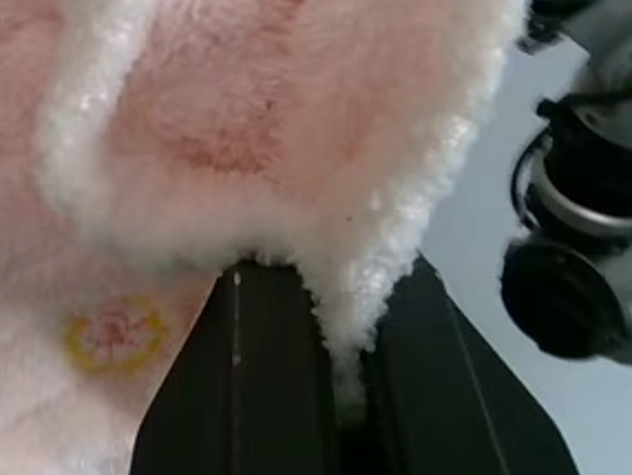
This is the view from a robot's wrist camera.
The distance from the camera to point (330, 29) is 79 mm.
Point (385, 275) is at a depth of 75 mm.
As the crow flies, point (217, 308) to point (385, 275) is 14 mm.
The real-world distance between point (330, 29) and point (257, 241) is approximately 20 mm.
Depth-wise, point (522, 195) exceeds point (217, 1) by 359 mm.
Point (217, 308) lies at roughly 74 mm from the camera.
